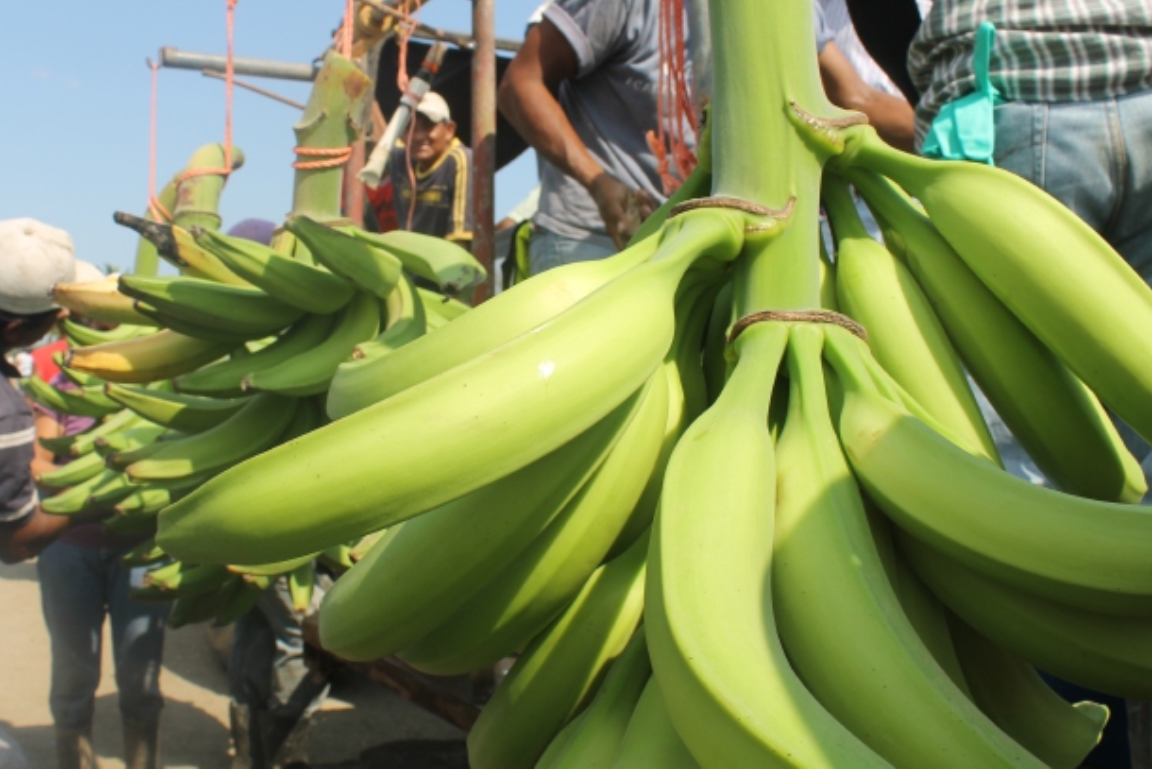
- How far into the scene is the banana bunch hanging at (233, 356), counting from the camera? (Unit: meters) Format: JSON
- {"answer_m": 1.95}
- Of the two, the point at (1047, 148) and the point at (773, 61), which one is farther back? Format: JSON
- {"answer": "point at (1047, 148)"}
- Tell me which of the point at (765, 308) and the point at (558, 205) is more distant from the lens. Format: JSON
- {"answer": "point at (558, 205)"}
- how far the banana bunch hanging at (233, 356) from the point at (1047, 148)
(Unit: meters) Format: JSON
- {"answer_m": 1.08}
